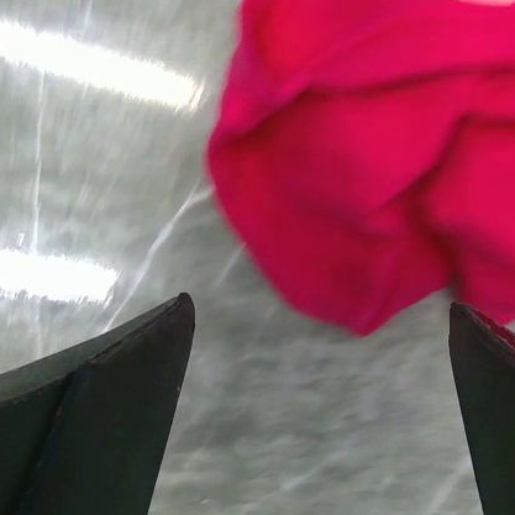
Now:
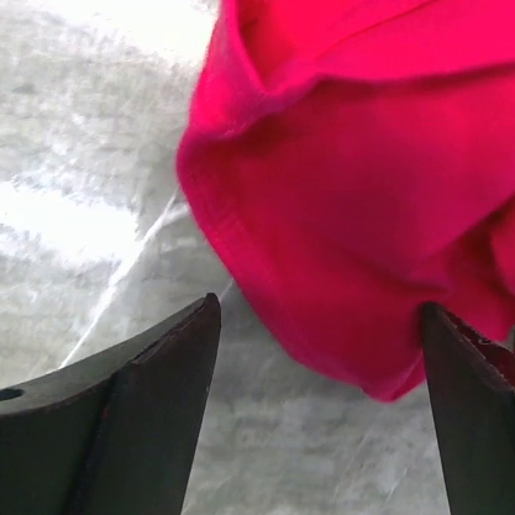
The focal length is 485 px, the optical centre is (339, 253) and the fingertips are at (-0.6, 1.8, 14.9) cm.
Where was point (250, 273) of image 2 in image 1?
[256, 237]
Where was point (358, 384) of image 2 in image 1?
[340, 321]
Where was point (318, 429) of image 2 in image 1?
[310, 367]
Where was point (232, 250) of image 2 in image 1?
[243, 219]
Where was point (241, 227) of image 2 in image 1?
[249, 202]
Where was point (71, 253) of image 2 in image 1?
[121, 230]
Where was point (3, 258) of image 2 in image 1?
[70, 234]
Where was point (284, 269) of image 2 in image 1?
[282, 230]
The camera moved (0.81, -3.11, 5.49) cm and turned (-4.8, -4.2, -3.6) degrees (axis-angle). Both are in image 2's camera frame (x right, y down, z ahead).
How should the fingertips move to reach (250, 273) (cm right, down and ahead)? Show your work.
Same point in image 1: (256, 237)
Lens distortion: small
With the camera's turn undone = (256, 237) rotated by (4.8, 4.2, 3.6) degrees = (294, 192)
Parallax in y = 192 - 273 = -81 px
Pixels from centre = 192 - 253 = -61 px
Depth = (focal length * move down - pixels from centre * move ahead) / parallax = (485 * (-3.11) - (-61) * 5.49) / (-81) = (-1508.35 - (-334.89)) / (-81) = -1173.46 / (-81) = 14.5 cm
Right of the camera = (x - centre x) * depth / focal length = (250 - 339) * 14.5 / 485 = -2.7 cm
Down from the camera = (y - centre y) * depth / focal length = (273 - 253) * 14.5 / 485 = 0.6 cm
From the fingertips = (right, down, depth) - fingertips = (-2.7, 0.6, 14.5) - (-0.6, 1.8, 14.9) = (-2.1, -1.2, -0.4) cm
Between the fingers? maybe
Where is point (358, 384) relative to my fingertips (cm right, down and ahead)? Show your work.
Same point in image 1: (340, 321)
Lens distortion: small
With the camera's turn undone = (340, 321) rotated by (4.8, 4.2, 3.6) degrees = (372, 281)
Parallax in y = 281 - 384 = -103 px
Pixels from centre = 281 - 253 = 28 px
Depth = (focal length * move down - pixels from centre * move ahead) / parallax = (485 * (-3.11) - 28 * 5.49) / (-103) = (-1508.35 - 153.72) / (-103) = -1662.07 / (-103) = 16.1 cm
Right of the camera = (x - centre x) * depth / focal length = (358 - 339) * 16.1 / 485 = 0.6 cm
Down from the camera = (y - centre y) * depth / focal length = (384 - 253) * 16.1 / 485 = 4.3 cm
From the fingertips = (right, down, depth) - fingertips = (0.6, 4.3, 16.1) - (-0.6, 1.8, 14.9) = (1.2, 2.5, 1.2) cm
Between the fingers? no
